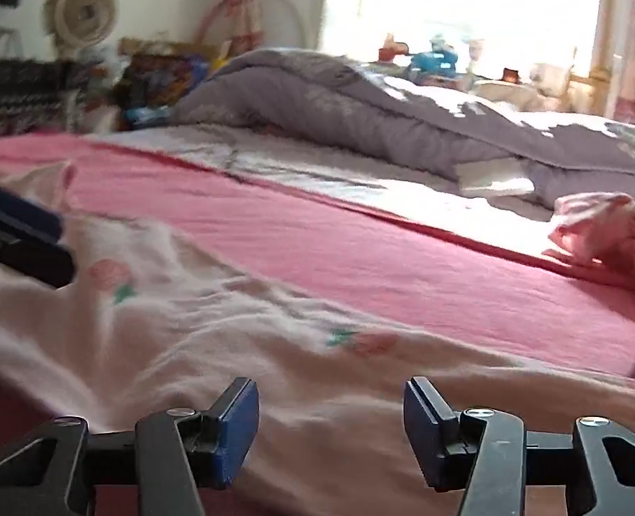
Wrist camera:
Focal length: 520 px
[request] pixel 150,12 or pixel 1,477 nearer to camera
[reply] pixel 1,477
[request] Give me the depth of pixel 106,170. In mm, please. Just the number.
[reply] 655
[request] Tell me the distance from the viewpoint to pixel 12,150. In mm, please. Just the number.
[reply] 664
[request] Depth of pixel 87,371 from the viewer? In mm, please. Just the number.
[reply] 223
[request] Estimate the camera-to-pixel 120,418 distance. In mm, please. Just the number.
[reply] 200
